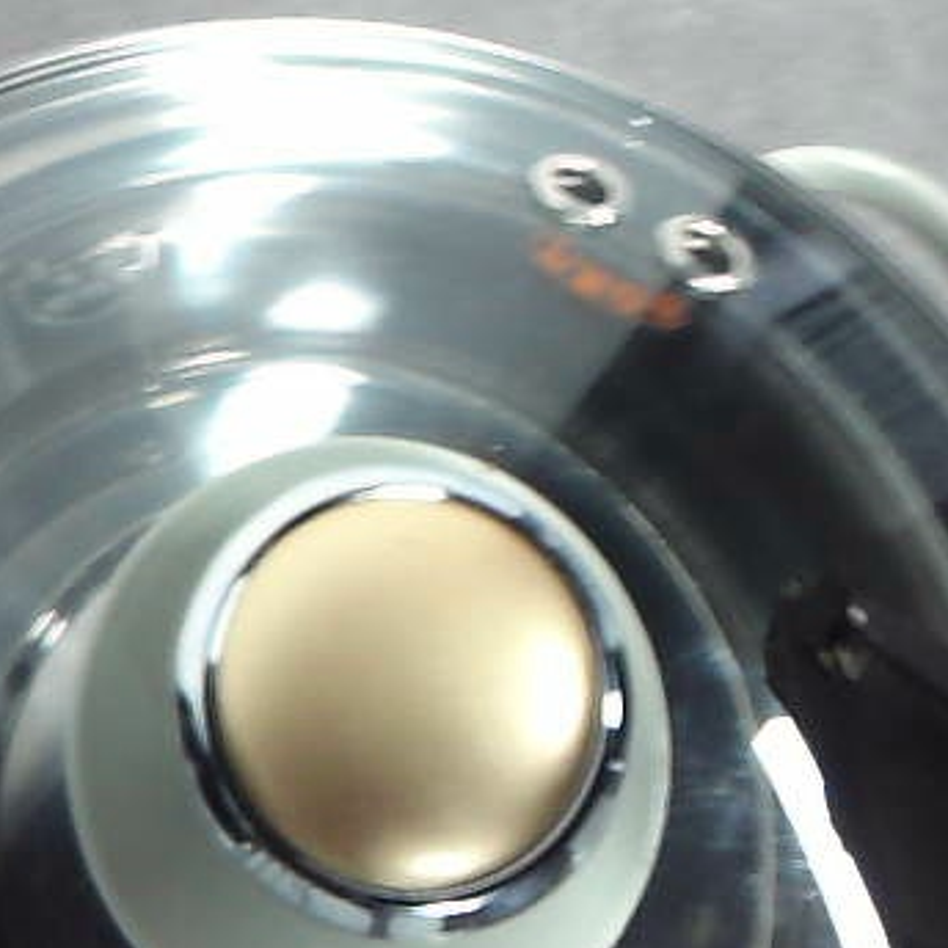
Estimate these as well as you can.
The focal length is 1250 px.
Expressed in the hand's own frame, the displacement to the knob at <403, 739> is 0.5 cm right, 0.8 cm down and 0.9 cm back.
